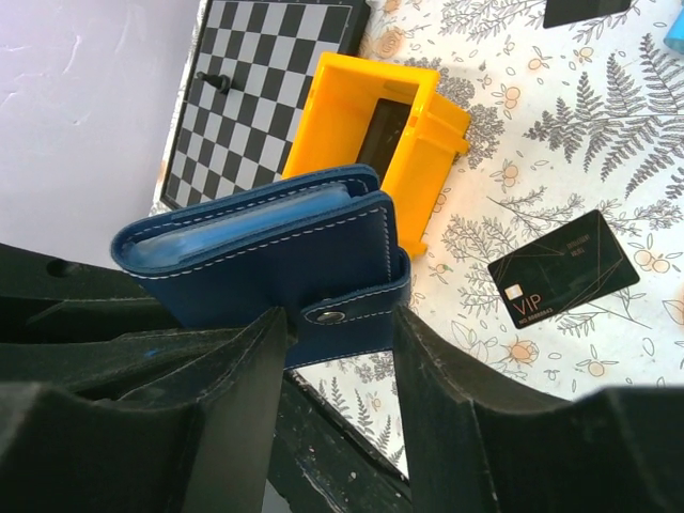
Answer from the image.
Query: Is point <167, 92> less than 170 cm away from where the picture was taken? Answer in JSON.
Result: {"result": true}
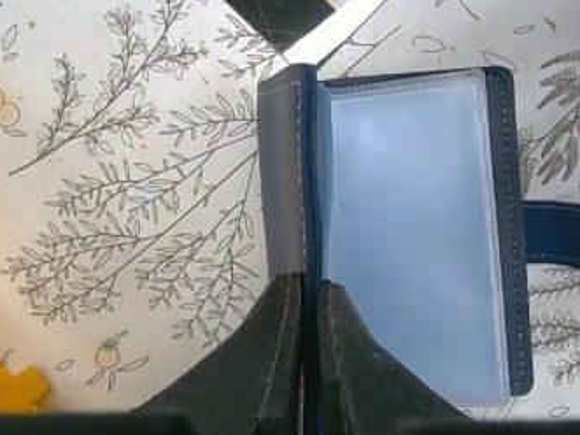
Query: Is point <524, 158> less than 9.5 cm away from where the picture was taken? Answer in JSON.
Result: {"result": false}
